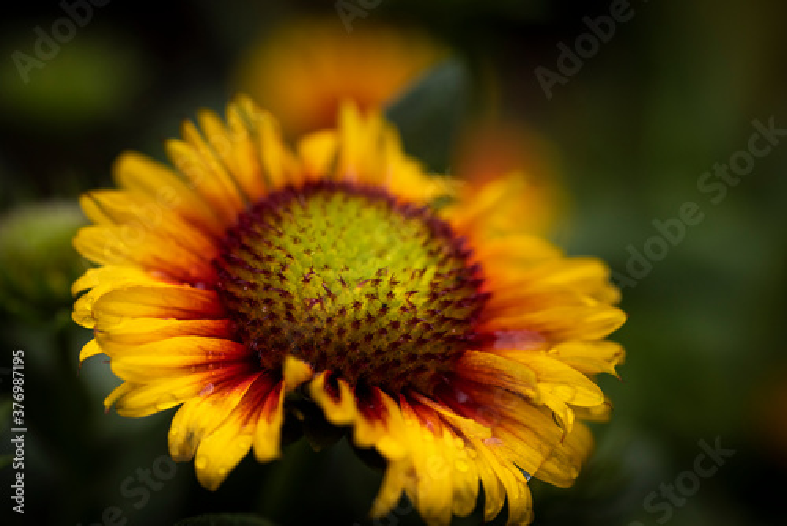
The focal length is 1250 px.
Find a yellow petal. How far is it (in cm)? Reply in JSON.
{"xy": [205, 414], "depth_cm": 12.6}
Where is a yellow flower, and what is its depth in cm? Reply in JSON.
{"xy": [331, 70], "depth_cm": 26.2}
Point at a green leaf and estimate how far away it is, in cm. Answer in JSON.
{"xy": [432, 114], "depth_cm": 17.3}
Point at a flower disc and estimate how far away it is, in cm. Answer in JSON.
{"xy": [350, 284], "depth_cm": 13.8}
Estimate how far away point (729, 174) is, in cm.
26.6
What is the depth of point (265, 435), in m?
0.124
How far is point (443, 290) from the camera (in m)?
0.145
